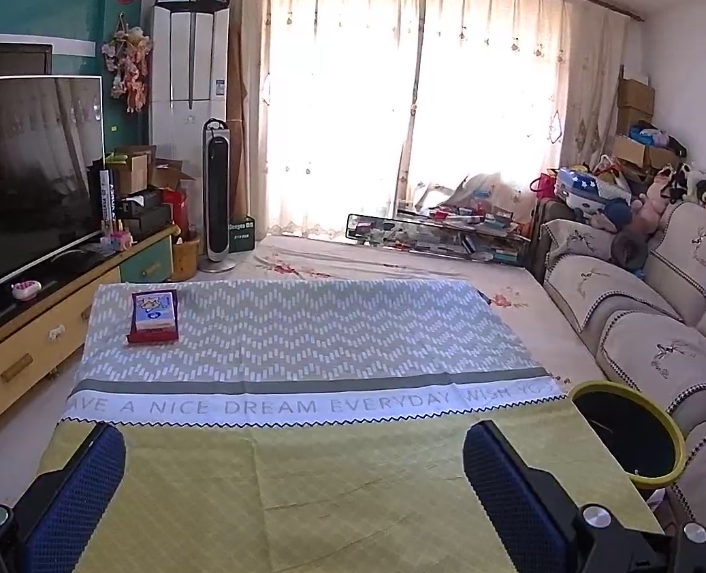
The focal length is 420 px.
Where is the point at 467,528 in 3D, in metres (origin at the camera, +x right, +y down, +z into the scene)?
(0.101, 0.194, 0.293)

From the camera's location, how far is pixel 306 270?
224.3 cm

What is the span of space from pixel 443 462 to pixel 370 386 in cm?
13.0

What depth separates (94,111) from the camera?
5.638ft

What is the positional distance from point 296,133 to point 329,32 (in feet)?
2.733

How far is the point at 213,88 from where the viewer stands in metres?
2.430

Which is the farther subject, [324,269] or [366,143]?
[366,143]

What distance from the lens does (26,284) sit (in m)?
1.244

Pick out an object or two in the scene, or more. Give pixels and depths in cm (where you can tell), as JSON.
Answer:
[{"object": "beige sofa", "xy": [702, 329]}, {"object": "tablecloth", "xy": [293, 546], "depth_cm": 26.3}]

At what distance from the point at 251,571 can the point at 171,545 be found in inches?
2.52

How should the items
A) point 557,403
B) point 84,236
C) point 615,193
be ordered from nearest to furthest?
1. point 557,403
2. point 84,236
3. point 615,193

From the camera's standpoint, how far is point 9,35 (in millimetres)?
1179

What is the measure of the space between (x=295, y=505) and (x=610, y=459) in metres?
0.347

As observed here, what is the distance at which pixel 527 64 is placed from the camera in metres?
2.589

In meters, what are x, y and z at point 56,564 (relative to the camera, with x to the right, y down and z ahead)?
(-0.056, 0.054, 0.052)

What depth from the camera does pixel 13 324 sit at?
43.12 inches

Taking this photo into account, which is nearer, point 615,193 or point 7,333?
point 7,333

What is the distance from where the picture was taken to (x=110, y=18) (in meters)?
1.828
